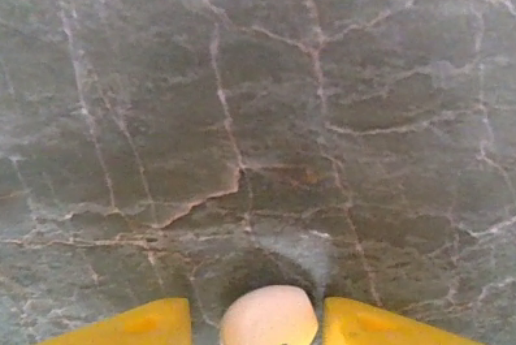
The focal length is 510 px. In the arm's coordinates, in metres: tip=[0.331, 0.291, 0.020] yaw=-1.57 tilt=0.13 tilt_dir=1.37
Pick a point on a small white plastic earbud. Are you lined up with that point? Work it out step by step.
Small white plastic earbud: at (270, 326)
Going straight down, the gripper lands at: (256, 321)
Error right in the picture ≈ 0.003 m
Error up in the picture ≈ 0.004 m
Picture right, in the arm's axes = (cos(yaw), sin(yaw)) = (cos(-1.57), sin(-1.57)) = (0.001, -1.000)
Picture up, in the arm's axes = (-sin(yaw), cos(yaw)) = (1.000, 0.001)
Move = error right × picture right + error up × picture up = 0.003 × (0.001, -1.000) + 0.004 × (1.000, 0.001) = (0.004, -0.003) m
Goal = tip + move = (0.331, 0.291) + (0.004, -0.003) = (0.335, 0.288) m
Length of the move = √(0.004² + (-0.003)²) = 0.005 m
Lined up (within 0.02 m)? 0.005 < 0.02, so yes
